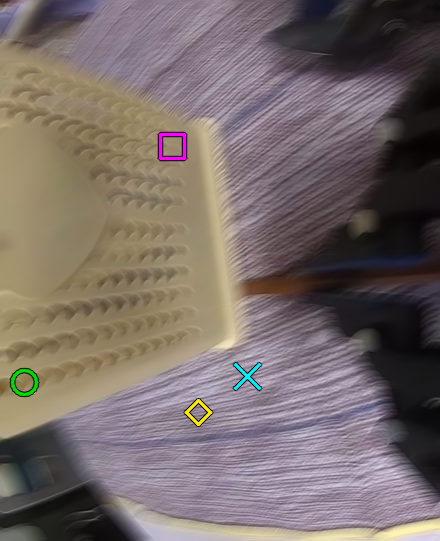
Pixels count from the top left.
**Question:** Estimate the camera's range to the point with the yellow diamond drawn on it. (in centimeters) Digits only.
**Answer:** 17.8

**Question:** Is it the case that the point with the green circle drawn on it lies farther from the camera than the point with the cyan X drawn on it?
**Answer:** No.

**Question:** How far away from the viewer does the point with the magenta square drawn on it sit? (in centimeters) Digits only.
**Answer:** 13.0

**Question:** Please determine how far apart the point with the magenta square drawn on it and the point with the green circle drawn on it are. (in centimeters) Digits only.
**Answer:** 11.5

